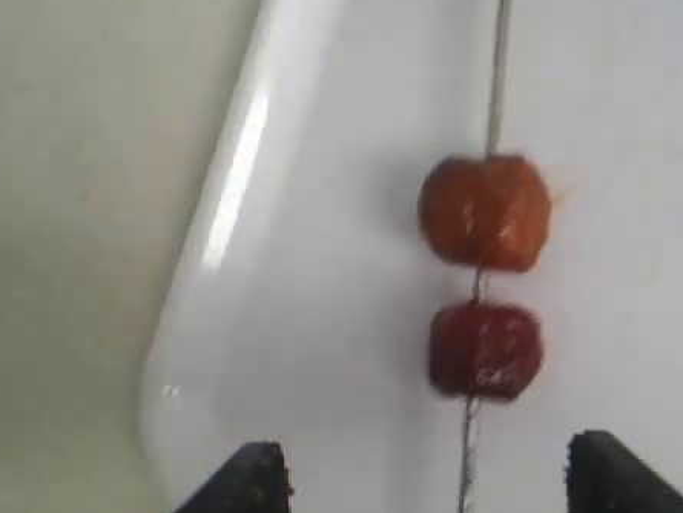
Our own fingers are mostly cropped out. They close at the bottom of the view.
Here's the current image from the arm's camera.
### Which way is the thin metal skewer, left or right of the gripper jaws?
right

### From the fingertips, how far forward (along the gripper axis) is the thin metal skewer? [millimeters] No need to be exact. Just the number.
82

### Gripper-frame vertical error to the thin metal skewer? [millimeters] No need to be exact. Just the number. Positive means up.
+53

